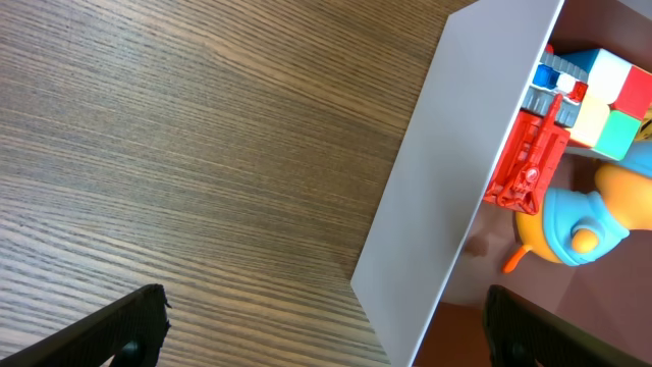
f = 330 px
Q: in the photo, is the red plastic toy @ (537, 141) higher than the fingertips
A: yes
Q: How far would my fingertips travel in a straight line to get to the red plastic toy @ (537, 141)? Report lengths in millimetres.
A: ~129 mm
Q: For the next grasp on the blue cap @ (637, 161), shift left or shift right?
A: right
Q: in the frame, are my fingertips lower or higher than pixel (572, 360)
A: higher
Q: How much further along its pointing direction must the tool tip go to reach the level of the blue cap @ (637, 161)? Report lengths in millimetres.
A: ~108 mm
